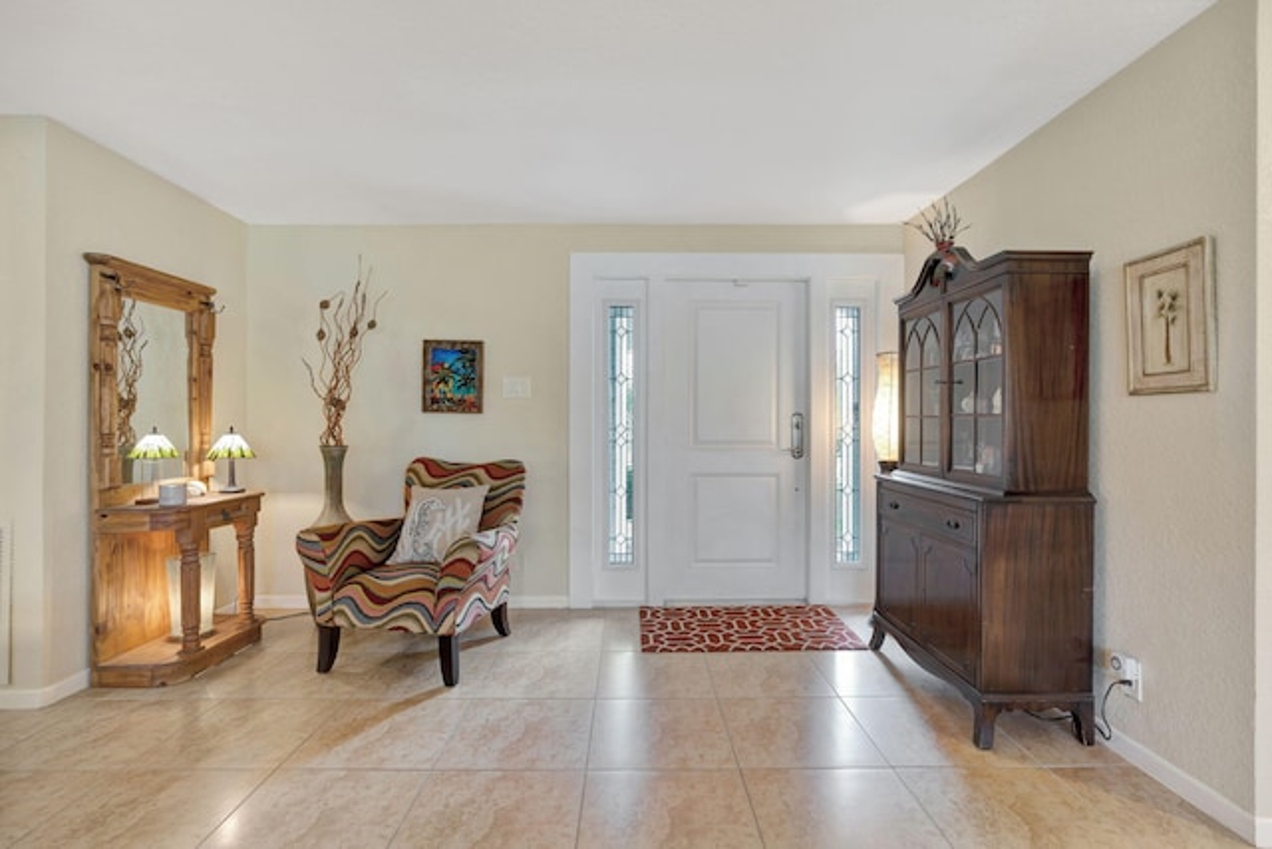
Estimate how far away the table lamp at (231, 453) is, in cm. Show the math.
Opposite edges: (230, 425), (230, 493)
Actual size ≈ 35.7 cm
Size in the image = 493 − 425 = 68 px
Focal length ≈ 670 px
Depth = focal length × actual size / size in the image = 670 × 35.7 / 68 = 351.8 cm
